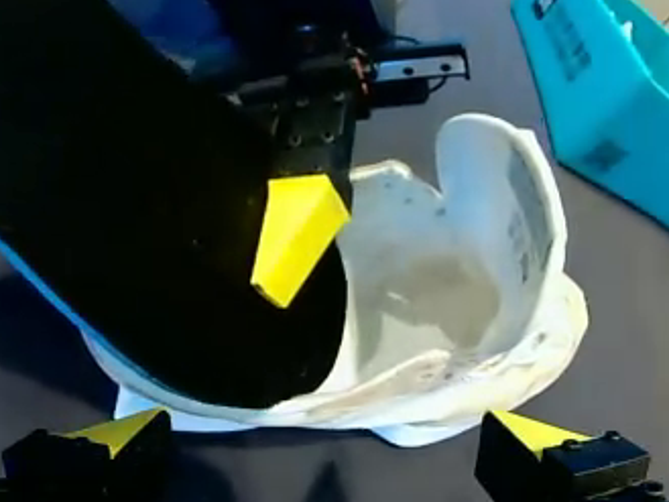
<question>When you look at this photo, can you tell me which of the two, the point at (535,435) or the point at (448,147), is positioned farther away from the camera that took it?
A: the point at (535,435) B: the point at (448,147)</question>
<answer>B</answer>
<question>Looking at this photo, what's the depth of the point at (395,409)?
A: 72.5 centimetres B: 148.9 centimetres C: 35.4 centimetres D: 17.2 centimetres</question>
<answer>D</answer>
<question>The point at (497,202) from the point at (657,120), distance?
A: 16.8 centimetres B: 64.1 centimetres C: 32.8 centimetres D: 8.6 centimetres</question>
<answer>C</answer>
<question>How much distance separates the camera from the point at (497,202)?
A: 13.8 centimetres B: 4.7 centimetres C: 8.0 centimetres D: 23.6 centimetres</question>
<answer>A</answer>
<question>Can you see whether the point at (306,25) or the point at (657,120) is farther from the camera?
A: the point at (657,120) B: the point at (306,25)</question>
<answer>A</answer>
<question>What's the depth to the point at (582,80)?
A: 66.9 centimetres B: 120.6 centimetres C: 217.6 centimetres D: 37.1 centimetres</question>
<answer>D</answer>
